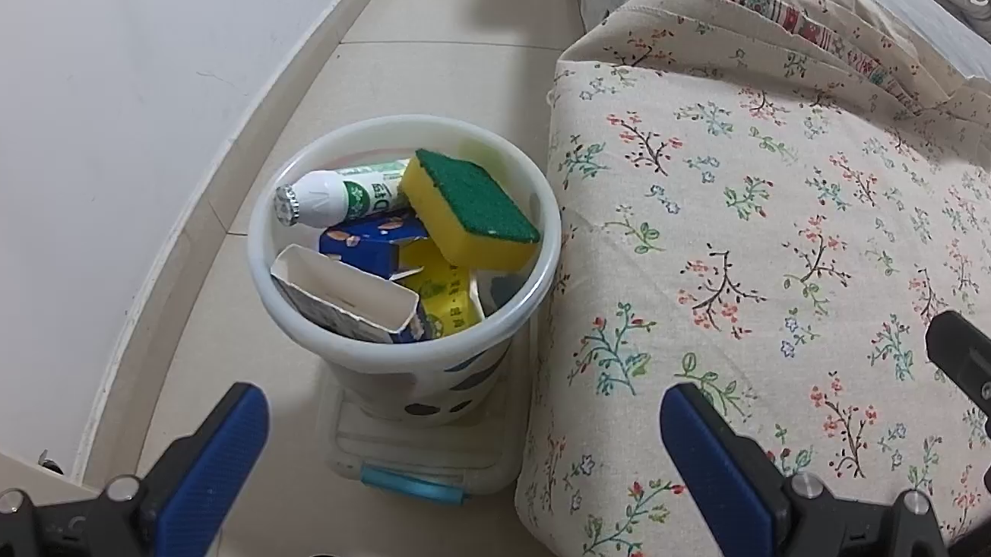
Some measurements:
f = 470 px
Edge to edge, the white bottle spans 1.3 inches.
A string stretched from the blue carton seen at (374, 244) to the floral cloth seen at (770, 165) would measure 11.1 inches.
The distance from the camera to the blue carton comes out to 10.9 inches.
